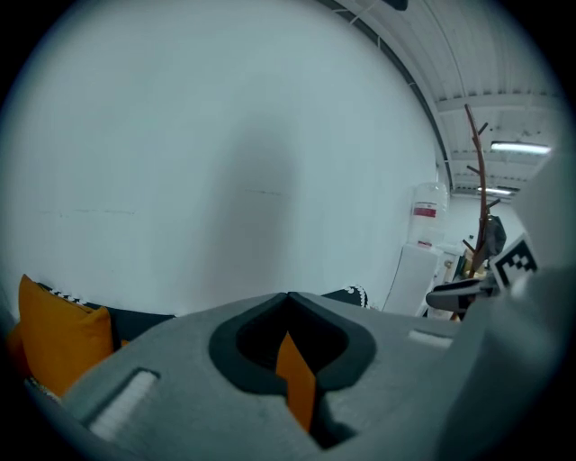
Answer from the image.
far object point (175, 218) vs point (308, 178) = Point (308, 178).
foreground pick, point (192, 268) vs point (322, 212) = Point (192, 268).
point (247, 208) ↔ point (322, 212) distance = 24.6 cm.
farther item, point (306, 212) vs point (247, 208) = Point (306, 212).
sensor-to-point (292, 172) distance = 38.3 cm.
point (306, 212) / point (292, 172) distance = 12.9 cm.
